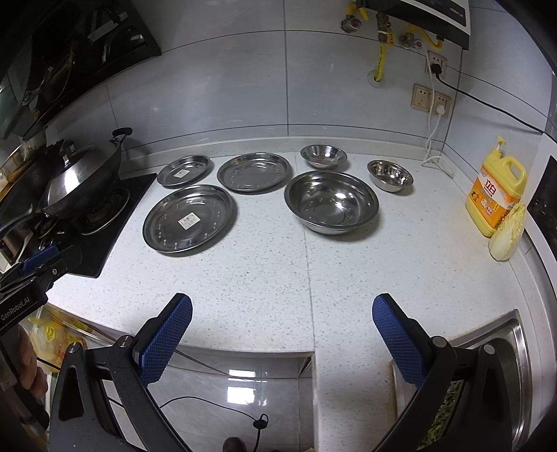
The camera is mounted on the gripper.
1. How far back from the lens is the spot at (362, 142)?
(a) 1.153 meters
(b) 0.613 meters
b
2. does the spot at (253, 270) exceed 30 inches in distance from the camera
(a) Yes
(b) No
b
